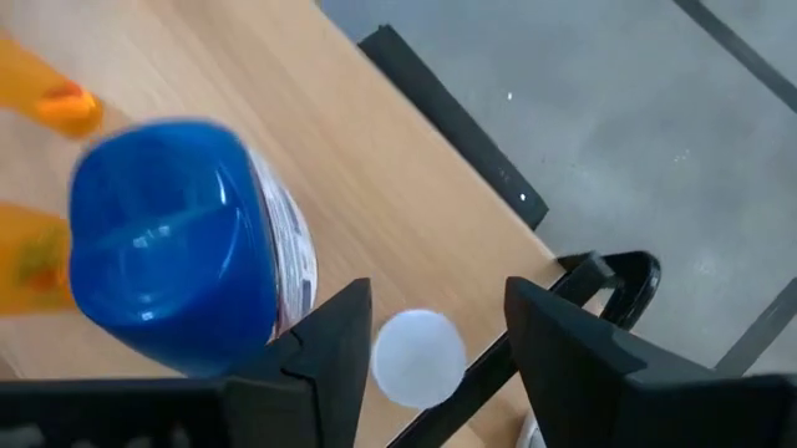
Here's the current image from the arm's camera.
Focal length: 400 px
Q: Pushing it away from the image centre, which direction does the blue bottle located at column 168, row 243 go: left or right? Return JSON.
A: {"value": "left"}
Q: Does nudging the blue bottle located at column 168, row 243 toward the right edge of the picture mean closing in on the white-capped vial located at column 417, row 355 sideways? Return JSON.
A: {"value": "yes"}
